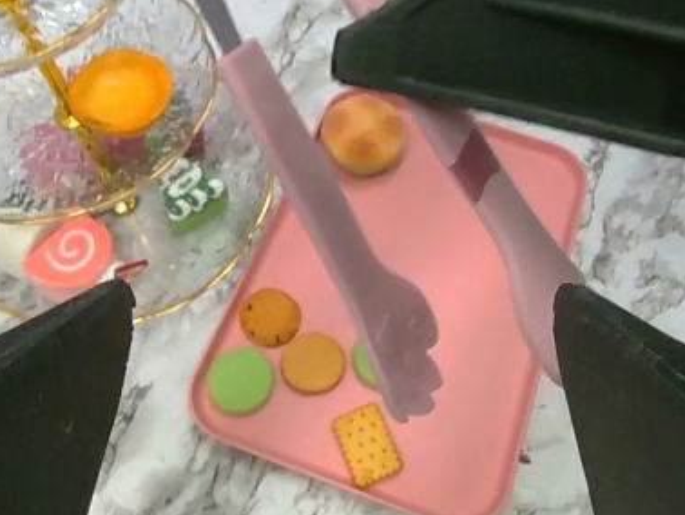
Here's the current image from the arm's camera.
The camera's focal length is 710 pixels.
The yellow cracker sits 340 mm from the gripper's fingertips.
